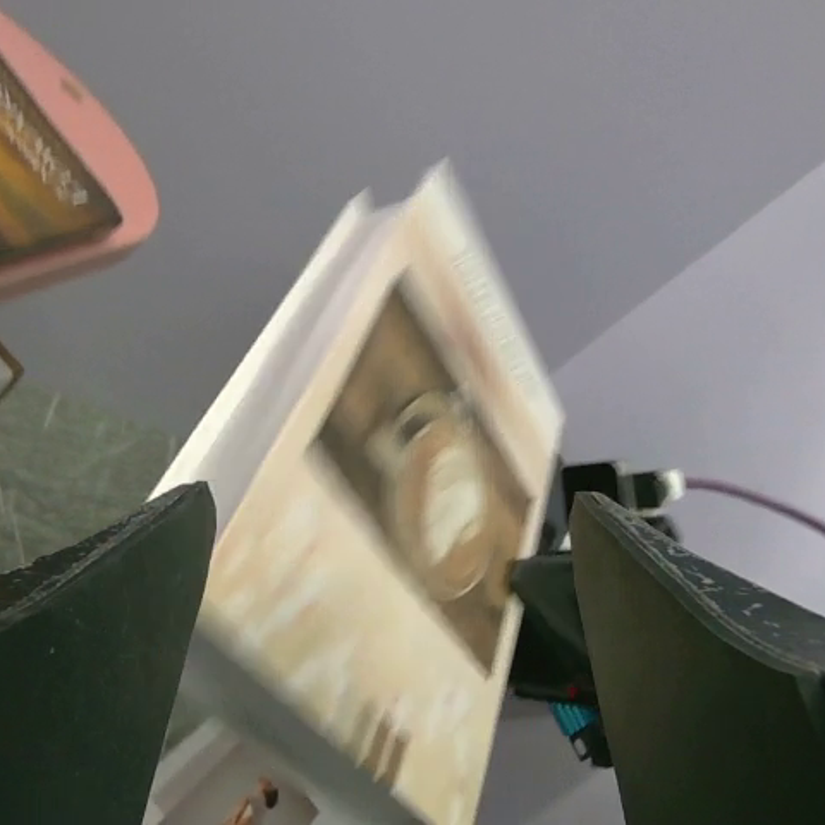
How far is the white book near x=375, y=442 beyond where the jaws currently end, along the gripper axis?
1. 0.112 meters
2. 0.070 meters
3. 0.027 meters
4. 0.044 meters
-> 2
